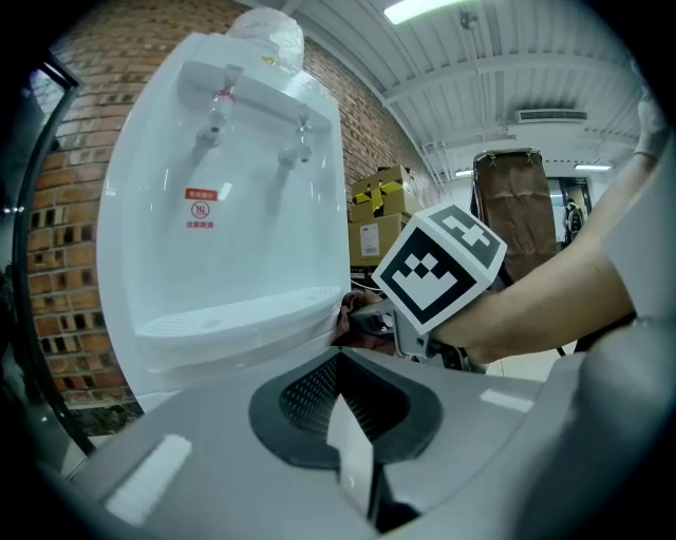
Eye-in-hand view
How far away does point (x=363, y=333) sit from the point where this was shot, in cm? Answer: 20.1 cm
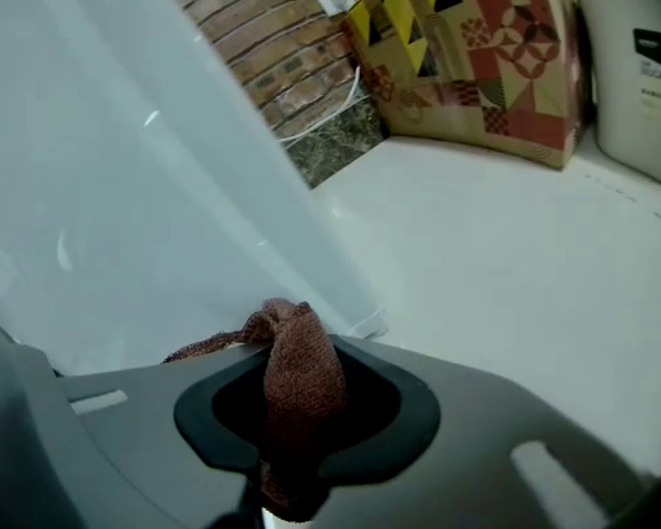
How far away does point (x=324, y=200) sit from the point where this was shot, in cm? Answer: 41.0 cm
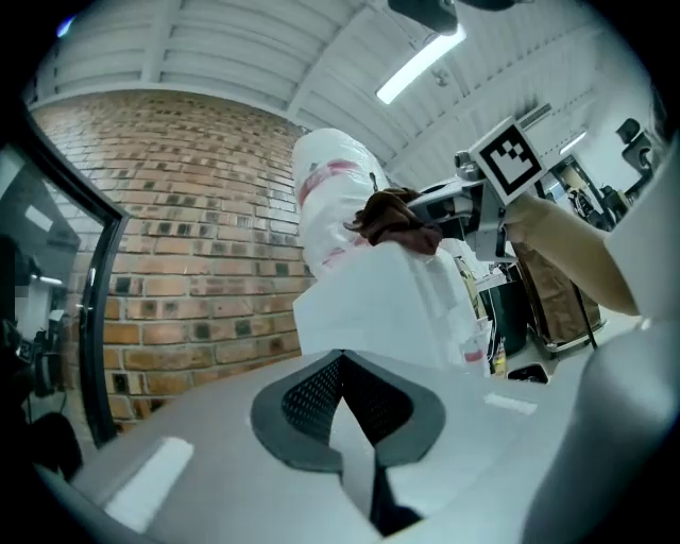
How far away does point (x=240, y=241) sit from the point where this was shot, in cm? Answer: 47.3 cm
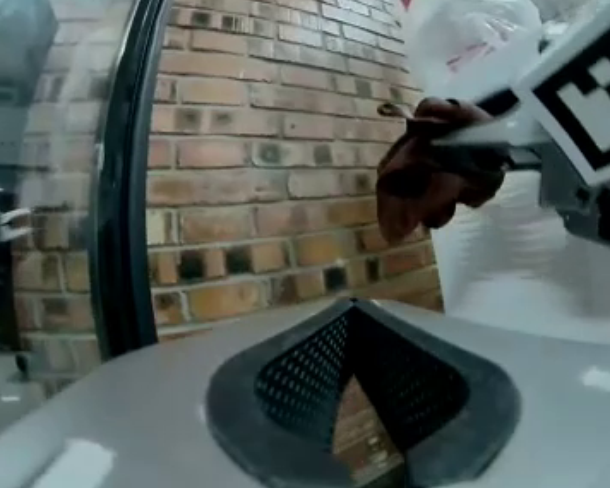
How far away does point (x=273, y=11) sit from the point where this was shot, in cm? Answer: 44.5 cm
